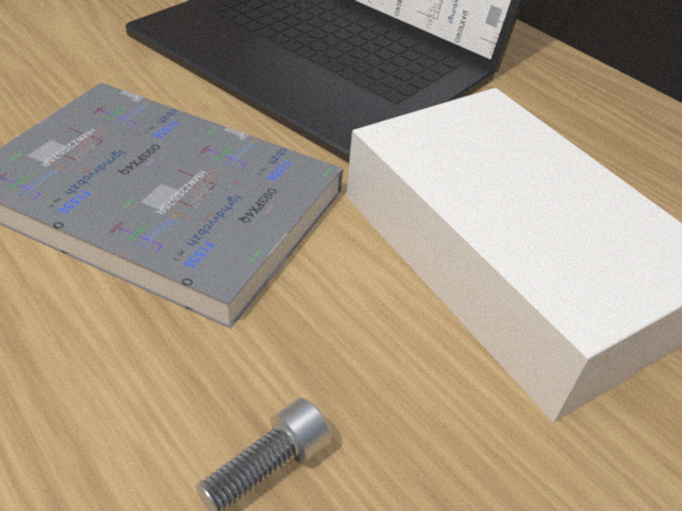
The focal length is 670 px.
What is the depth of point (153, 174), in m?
0.498
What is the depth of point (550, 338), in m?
0.372
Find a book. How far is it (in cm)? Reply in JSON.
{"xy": [163, 199], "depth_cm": 47.9}
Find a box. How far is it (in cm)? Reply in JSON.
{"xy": [525, 243], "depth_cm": 41.1}
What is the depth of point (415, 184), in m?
0.446
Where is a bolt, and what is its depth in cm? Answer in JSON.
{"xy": [281, 444], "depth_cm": 34.8}
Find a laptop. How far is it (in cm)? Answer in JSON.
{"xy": [335, 56], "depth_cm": 66.8}
